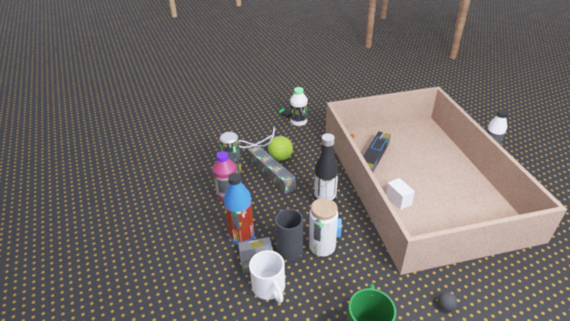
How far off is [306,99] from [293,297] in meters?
0.717

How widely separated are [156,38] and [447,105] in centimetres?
145.6

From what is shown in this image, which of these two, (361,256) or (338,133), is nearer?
(361,256)

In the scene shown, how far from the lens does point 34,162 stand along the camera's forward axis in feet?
4.483

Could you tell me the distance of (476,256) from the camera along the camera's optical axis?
1029 millimetres

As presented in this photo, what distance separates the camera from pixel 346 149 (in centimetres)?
125.7

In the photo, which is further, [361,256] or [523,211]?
[523,211]

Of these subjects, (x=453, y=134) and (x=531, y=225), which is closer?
(x=531, y=225)

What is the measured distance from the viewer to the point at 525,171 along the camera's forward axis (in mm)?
1097

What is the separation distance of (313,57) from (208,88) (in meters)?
0.515

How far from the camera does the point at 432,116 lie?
1.499m

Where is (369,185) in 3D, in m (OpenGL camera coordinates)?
(0.223, -0.064, -1.108)

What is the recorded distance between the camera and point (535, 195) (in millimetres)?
1065

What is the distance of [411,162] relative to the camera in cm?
131.9

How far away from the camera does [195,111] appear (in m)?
1.581

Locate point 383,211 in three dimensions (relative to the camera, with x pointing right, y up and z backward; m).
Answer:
(0.244, -0.126, -1.041)

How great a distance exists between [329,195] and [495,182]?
49.2cm
